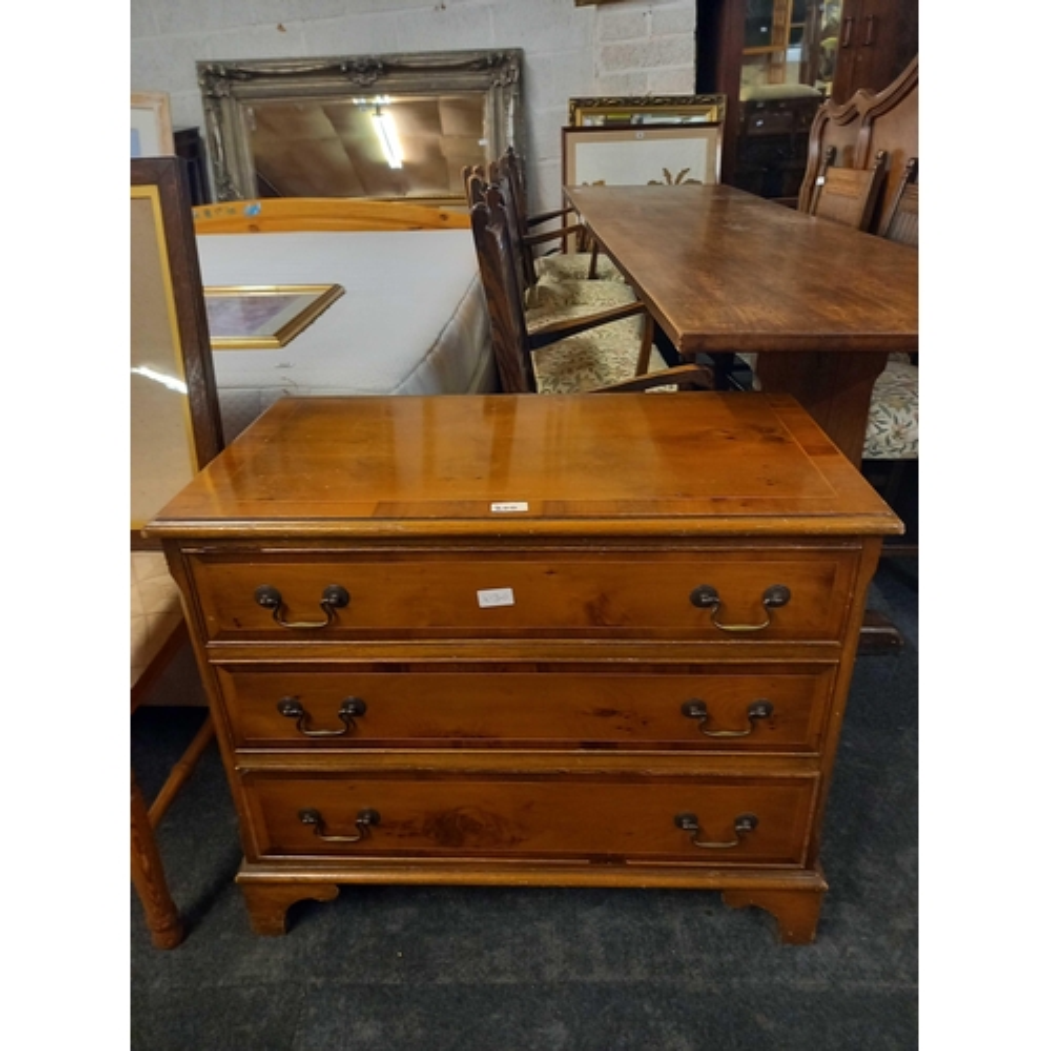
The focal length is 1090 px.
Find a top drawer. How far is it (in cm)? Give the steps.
Location: (528, 593)
Opposite edges: (200, 600), (850, 593)
Apparent size = √((850 − 200)² + (600 − 593)²) = 650 px
Physical size ≈ 68.6 cm
Distance = focal length × physical size ÷ apparent size = 1090 × 68.6 ÷ 650 = 115.0 cm
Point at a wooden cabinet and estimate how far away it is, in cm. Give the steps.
Location: (528, 640)
Opposite edges: (194, 633), (856, 646)
Apparent size = √((856 − 194)² + (646 − 633)²) = 662 px
Physical size ≈ 73.8 cm
Distance = focal length × physical size ÷ apparent size = 1090 × 73.8 ÷ 662 = 121.5 cm
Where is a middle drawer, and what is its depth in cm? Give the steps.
Location: (526, 705)
Opposite edges: (223, 701), (825, 709)
Apparent size = √((825 − 223)² + (709 − 701)²) = 602 px
Physical size ≈ 67.7 cm
Distance = focal length × physical size ÷ apparent size = 1090 × 67.7 ÷ 602 = 122.6 cm
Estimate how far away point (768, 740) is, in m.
1.23
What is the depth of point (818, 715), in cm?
121.1
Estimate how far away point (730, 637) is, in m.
1.17
